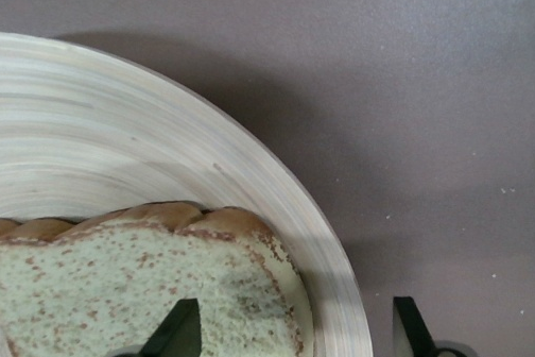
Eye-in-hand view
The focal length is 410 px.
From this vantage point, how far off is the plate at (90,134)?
6.7 inches

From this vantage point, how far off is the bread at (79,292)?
7.0 inches

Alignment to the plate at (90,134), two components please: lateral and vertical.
Left 3.4 inches, then up 2.8 inches

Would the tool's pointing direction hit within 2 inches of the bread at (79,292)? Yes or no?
No

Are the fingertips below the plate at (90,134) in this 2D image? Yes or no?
Yes

